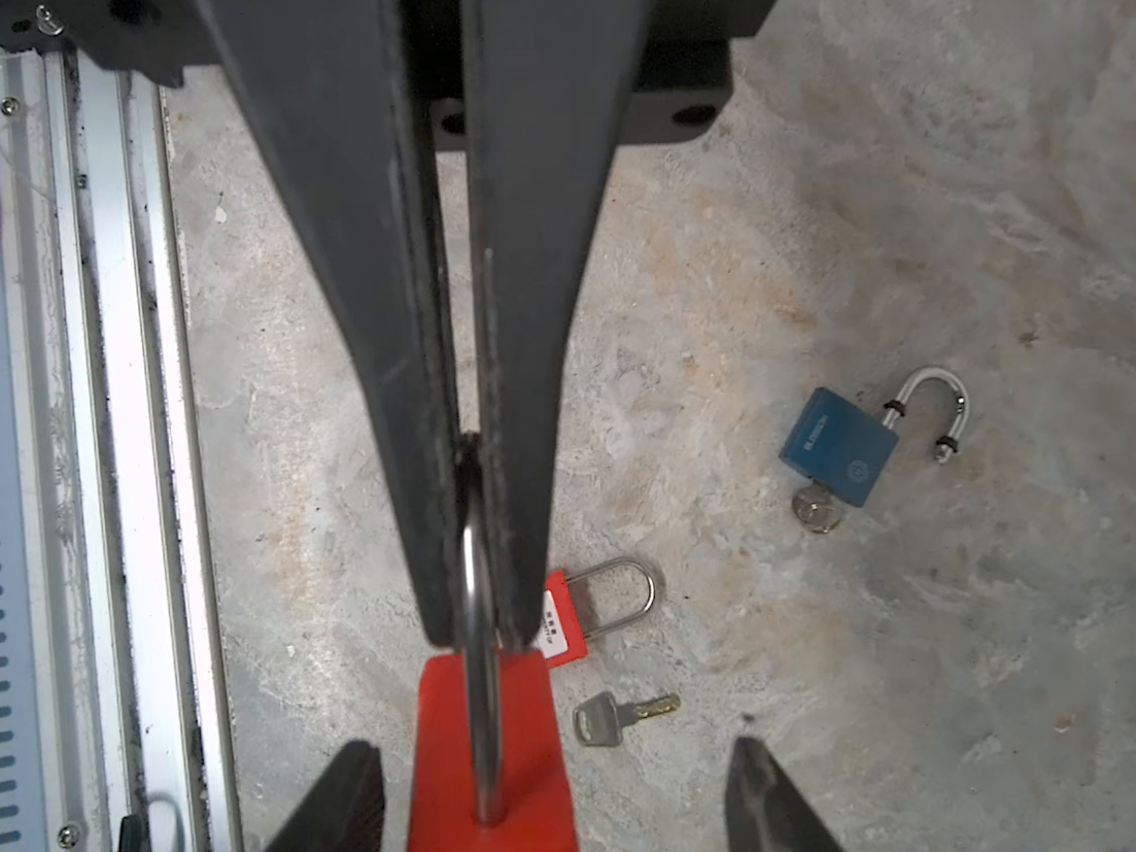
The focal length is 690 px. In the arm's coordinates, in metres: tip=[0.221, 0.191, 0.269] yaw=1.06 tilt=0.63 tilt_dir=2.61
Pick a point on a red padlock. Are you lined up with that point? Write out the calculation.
Red padlock: at (492, 792)
Spot straight below the gripper: (526, 786)
Error right in the picture ≈ -0.004 m
Error up in the picture ≈ 0.003 m
Picture right, in the arm's axes = (cos(yaw), sin(yaw)) = (cos(1.06), sin(1.06)) = (0.489, 0.872)
Picture up, in the arm's axes = (-sin(yaw), cos(yaw)) = (-0.872, 0.489)
Move = error right × picture right + error up × picture up = -0.004 × (0.489, 0.872) + 0.003 × (-0.872, 0.489) = (-0.005, -0.002) m
New position = tip + move = (0.221, 0.191) + (-0.005, -0.002) = (0.216, 0.189) m
Length of the move = √((-0.005)² + (-0.002)²) = 0.005 m
Lined up (within 0.02 m)? 0.005 < 0.02, so yes
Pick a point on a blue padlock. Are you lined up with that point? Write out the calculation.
Blue padlock: at (839, 448)
Spot straight below the gripper: (526, 786)
Error right in the picture ≈ 0.156 m
Error up in the picture ≈ 0.062 m
Picture right, in the arm's axes = (cos(yaw), sin(yaw)) = (cos(1.06), sin(1.06)) = (0.489, 0.872)
Picture up, in the arm's axes = (-sin(yaw), cos(yaw)) = (-0.872, 0.489)
Move = error right × picture right + error up × picture up = 0.156 × (0.489, 0.872) + 0.062 × (-0.872, 0.489) = (0.022, 0.166) m
New position = tip + move = (0.221, 0.191) + (0.022, 0.166) = (0.243, 0.357) m
Length of the move = √(0.022² + 0.166²) = 0.167 m
Lined up (within 0.02 m)? 0.167 ≥ 0.02, so no
